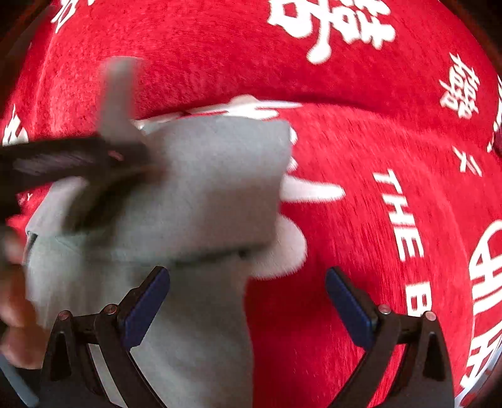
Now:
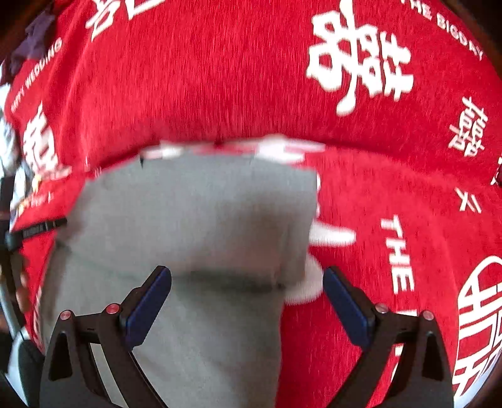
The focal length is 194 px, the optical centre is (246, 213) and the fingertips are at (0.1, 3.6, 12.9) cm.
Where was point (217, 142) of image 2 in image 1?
[182, 111]
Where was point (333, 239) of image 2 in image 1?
[315, 195]
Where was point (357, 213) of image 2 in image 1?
[344, 167]
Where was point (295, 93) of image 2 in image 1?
[259, 45]
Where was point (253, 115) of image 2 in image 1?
[214, 72]
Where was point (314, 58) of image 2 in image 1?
[277, 6]
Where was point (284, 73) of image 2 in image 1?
[244, 25]
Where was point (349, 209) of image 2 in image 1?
[334, 163]
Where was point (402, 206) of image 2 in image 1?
[396, 162]
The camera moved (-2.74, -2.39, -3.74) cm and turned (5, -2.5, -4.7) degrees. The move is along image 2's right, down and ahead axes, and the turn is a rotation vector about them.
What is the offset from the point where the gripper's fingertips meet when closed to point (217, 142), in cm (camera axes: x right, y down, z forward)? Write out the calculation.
Same point in image 1: (182, 111)
Lens distortion: too large to triangulate
Estimated depth ≈ 31.1 cm
Right of the camera ≈ -5.0 cm
Down from the camera ≈ -12.2 cm
Offset = (right, down, depth) - fingertips = (-5.0, -12.2, 31.1) - (0.1, 3.6, 12.9) = (-5.1, -15.8, 18.2) cm
Between the fingers? no
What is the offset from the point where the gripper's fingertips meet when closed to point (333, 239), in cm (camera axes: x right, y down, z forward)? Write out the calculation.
Same point in image 1: (315, 195)
Lens distortion: too large to triangulate
Estimated depth ≈ 19.0 cm
Right of the camera ≈ 9.2 cm
Down from the camera ≈ 2.7 cm
Offset = (right, down, depth) - fingertips = (9.2, 2.7, 19.0) - (0.1, 3.6, 12.9) = (9.1, -0.9, 6.1) cm
Between the fingers? no
